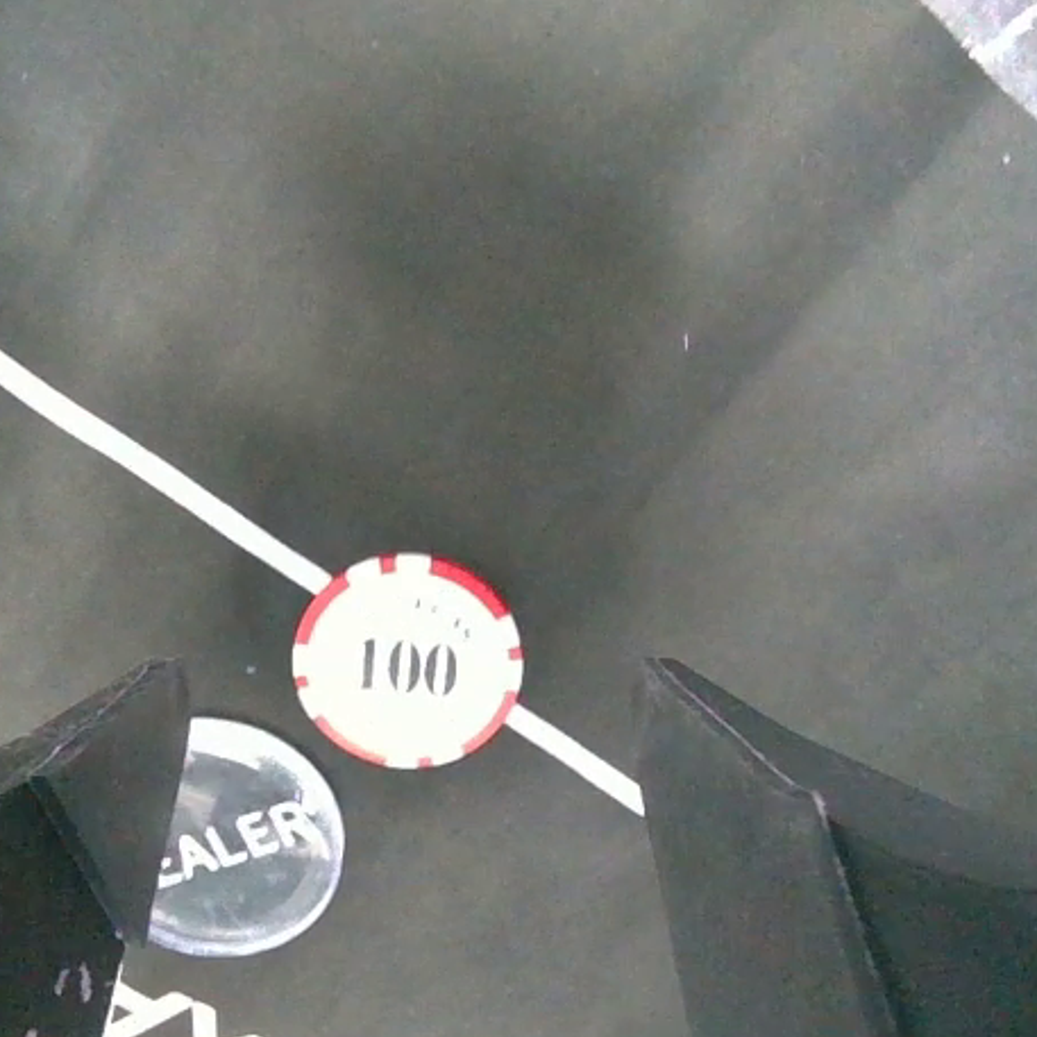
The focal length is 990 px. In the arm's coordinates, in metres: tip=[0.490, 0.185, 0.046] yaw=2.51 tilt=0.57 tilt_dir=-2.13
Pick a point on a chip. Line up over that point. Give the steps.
Chip: at (409, 654)
Where the gripper would land: (414, 623)
Offset right in the image ≈ 0.000 m
Offset up in the image ≈ -0.006 m
Image right, in the arm's axes = (cos(yaw), sin(yaw)) = (cos(2.51), sin(2.51)) = (-0.807, 0.590)
Image up, in the arm's axes = (-sin(yaw), cos(yaw)) = (-0.590, -0.807)
Move = offset right · image right + offset up · image up = 0.000 · (-0.807, 0.590) + (-0.006) · (-0.590, -0.807) = (0.004, 0.005) m
New position = tip + move = (0.490, 0.185) + (0.004, 0.005) = (0.494, 0.190) m
Length of the move = √(0.004² + 0.005²) = 0.006 m
Lined up already (within 0.02 m)? 0.006 < 0.02, so yes
